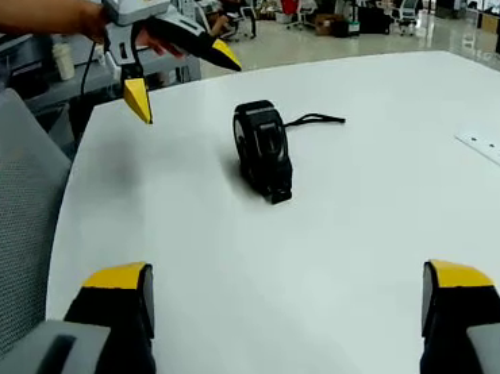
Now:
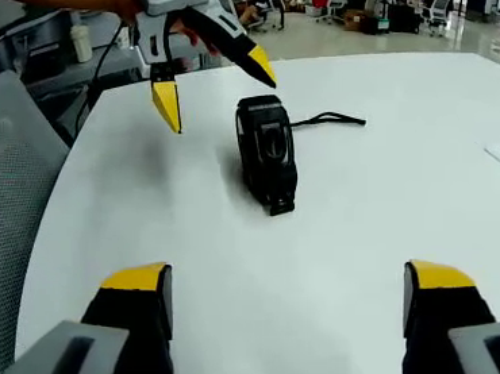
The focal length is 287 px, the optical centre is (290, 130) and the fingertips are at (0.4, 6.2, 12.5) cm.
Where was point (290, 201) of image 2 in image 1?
[288, 190]
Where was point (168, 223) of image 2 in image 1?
[173, 223]
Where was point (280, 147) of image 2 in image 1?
[277, 144]
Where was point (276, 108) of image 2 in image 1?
[270, 111]
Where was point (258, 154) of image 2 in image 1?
[258, 150]
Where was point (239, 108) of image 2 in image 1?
[237, 113]
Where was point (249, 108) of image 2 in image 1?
[246, 112]
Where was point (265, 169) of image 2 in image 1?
[263, 163]
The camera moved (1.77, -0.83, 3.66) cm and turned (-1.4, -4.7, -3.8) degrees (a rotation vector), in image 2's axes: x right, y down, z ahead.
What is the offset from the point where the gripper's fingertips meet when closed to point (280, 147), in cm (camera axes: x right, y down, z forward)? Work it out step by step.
Match in image 1: (277, 144)
Lens distortion: small
Without the rotation = (277, 144) rotated by (1.4, 4.7, 3.8) degrees = (300, 137)
Parallax in x = 300 - 280 = 20 px
Pixels from centre = 300 - 290 = 10 px
Depth = (focal length * move right - pixels from centre * move ahead) / parallax = (287 * 1.77 - 10 * 3.66) / 20 = (507.99 - 36.6) / 20 = 471.39 / 20 = 23.6 cm
Right of the camera = (x - centre x) * depth / focal length = (280 - 290) * 23.6 / 287 = -0.8 cm
Down from the camera = (y - centre y) * depth / focal length = (147 - 130) * 23.6 / 287 = 1.4 cm
From the fingertips = (right, down, depth) - fingertips = (-0.8, 1.4, 23.6) - (0.4, 6.2, 12.5) = (-1.2, -4.8, 11.1) cm
Would the fingertips close on that exact spot? no
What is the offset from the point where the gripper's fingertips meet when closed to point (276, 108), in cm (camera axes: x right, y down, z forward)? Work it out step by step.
Match in image 1: (270, 111)
Lens distortion: small
Without the rotation = (270, 111) rotated by (1.4, 4.7, 3.8) degrees = (295, 103)
Parallax in x = 295 - 276 = 19 px
Pixels from centre = 295 - 290 = 5 px
Depth = (focal length * move right - pixels from centre * move ahead) / parallax = (287 * 1.77 - 5 * 3.66) / 19 = (507.99 - 18.3) / 19 = 489.69 / 19 = 25.8 cm
Right of the camera = (x - centre x) * depth / focal length = (276 - 290) * 25.8 / 287 = -1.3 cm
Down from the camera = (y - centre y) * depth / focal length = (108 - 130) * 25.8 / 287 = -2.0 cm
From the fingertips = (right, down, depth) - fingertips = (-1.3, -2.0, 25.8) - (0.4, 6.2, 12.5) = (-1.7, -8.2, 13.3) cm
Would the fingertips close on that exact spot? no
